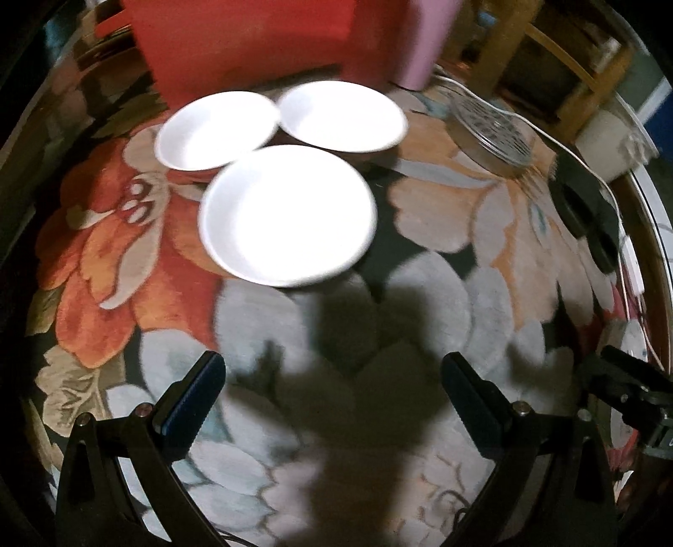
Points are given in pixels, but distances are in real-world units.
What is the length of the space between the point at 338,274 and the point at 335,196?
59 millimetres

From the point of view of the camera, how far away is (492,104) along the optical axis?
0.346 m

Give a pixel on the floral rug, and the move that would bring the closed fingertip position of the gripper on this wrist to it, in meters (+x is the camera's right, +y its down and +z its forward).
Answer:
[441,202], offset (0.106, -0.112, 0.105)

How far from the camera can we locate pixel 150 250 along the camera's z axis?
0.595ft

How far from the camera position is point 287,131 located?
0.576 feet

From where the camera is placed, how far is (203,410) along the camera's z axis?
8.4 centimetres

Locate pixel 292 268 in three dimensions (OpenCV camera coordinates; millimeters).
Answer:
(-30, -8, 180)

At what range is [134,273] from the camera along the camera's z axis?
6.81 inches

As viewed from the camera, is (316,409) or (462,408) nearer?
(462,408)

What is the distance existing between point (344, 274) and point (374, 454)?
0.456 feet

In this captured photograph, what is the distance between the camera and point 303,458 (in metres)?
0.151

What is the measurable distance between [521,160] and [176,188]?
392 millimetres

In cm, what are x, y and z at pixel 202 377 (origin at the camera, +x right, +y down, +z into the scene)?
(-5.2, 3.8, 8.7)

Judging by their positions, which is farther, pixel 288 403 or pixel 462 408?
pixel 288 403

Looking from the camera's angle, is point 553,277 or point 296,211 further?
point 553,277

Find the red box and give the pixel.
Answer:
[252, 38]

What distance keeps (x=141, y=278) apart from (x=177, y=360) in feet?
0.254

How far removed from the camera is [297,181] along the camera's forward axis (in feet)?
0.593

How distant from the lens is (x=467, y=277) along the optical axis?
0.695ft
